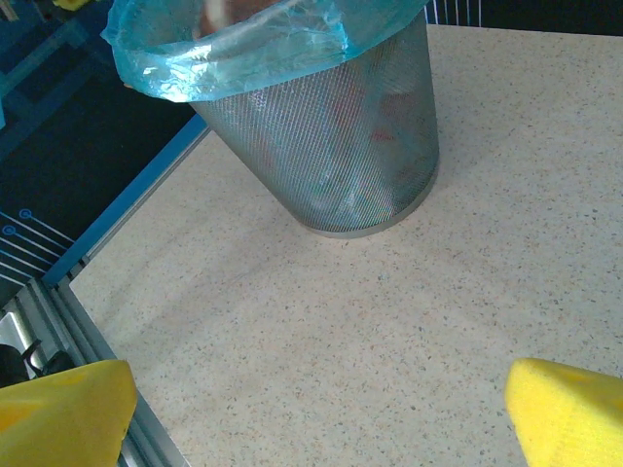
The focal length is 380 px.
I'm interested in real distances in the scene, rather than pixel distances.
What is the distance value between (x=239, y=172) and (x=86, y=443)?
22.15 inches

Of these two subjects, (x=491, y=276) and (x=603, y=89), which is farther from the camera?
(x=603, y=89)

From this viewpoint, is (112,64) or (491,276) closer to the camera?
(491,276)

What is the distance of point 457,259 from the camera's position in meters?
0.40

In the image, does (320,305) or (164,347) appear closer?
(320,305)

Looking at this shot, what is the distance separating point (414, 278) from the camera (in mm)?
408

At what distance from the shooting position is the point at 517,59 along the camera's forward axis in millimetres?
512

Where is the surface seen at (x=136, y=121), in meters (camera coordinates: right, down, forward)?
(-0.332, -0.219, 0.713)

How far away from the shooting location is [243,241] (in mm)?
533

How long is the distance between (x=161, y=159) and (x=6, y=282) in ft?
1.14

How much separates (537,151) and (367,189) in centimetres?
21.0

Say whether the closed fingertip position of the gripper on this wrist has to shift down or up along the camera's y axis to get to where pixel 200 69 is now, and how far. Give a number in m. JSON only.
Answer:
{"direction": "up", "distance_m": 0.148}

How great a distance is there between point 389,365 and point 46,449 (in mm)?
341

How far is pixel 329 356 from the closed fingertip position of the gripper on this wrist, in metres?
0.32

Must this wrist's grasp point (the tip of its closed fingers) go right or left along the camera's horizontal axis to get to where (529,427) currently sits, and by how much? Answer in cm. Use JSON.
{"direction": "right", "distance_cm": 4.7}

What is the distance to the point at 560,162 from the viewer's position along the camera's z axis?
41.1 centimetres

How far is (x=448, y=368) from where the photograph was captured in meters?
0.35

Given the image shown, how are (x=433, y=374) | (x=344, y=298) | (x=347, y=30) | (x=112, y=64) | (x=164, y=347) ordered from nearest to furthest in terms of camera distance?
1. (x=347, y=30)
2. (x=433, y=374)
3. (x=344, y=298)
4. (x=164, y=347)
5. (x=112, y=64)

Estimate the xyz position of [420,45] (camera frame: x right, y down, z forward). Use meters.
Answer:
(0.091, -0.164, 0.322)

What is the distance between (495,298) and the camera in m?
0.36

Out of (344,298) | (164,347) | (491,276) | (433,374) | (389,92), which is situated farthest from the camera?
(164,347)

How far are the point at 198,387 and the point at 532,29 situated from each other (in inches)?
25.50

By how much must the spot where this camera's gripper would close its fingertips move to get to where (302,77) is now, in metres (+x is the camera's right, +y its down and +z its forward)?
(-0.009, -0.148, 0.177)

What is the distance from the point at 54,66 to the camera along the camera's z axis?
593mm

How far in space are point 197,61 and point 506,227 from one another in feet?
1.09

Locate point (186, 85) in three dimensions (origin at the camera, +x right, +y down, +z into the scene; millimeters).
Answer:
(-89, -107, 265)

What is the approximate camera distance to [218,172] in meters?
0.64
